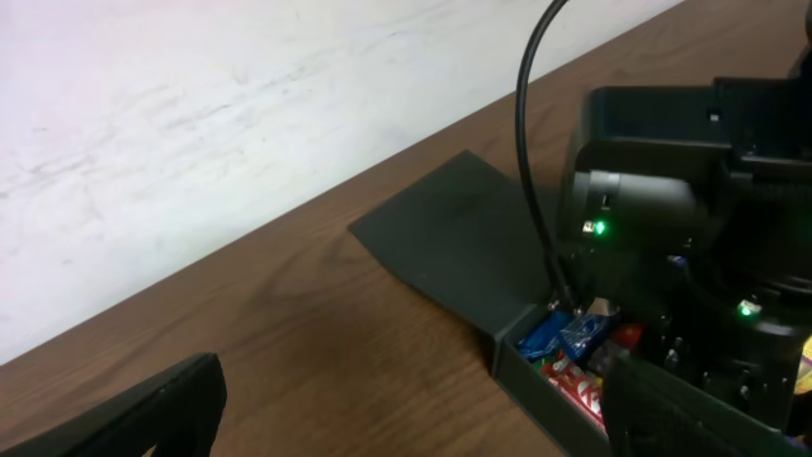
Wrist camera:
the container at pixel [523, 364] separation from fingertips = 9.7 in
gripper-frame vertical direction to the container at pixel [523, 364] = down
